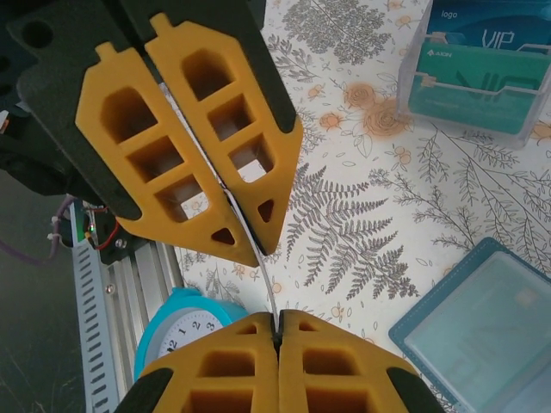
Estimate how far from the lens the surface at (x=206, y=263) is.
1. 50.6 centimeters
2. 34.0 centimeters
2. 34.0 centimeters
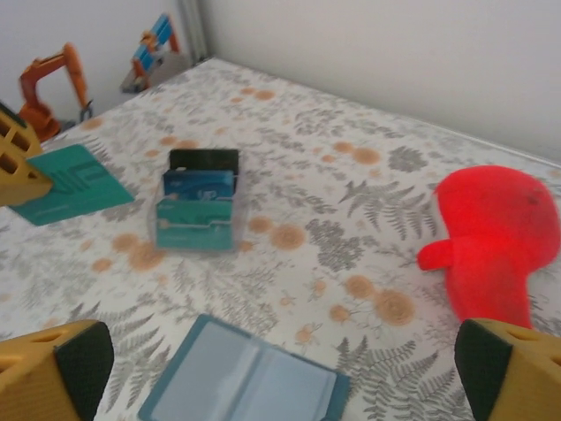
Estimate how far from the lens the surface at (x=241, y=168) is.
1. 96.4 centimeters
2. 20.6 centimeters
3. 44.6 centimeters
3. 44.6 centimeters
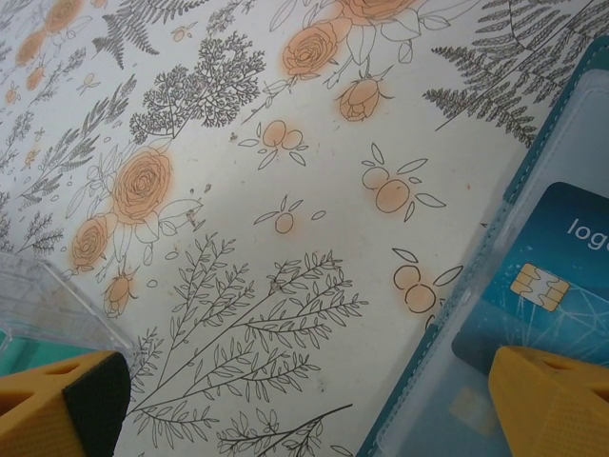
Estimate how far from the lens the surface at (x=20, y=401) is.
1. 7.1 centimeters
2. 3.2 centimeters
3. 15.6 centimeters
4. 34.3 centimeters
1. 7.1 centimeters
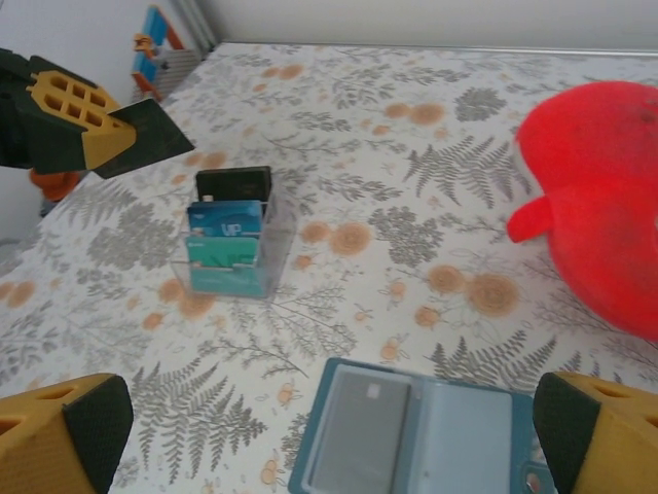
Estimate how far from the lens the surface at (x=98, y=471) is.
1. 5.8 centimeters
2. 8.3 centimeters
2. 8.3 centimeters
